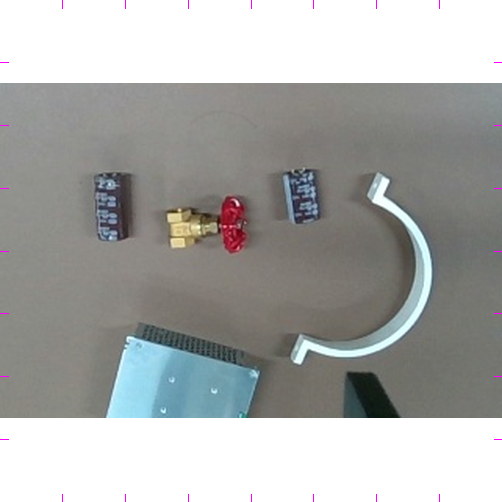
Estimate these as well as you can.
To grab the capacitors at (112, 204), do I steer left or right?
left

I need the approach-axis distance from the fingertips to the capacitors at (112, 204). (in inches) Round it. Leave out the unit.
16

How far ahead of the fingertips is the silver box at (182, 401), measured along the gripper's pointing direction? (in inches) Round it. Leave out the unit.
16

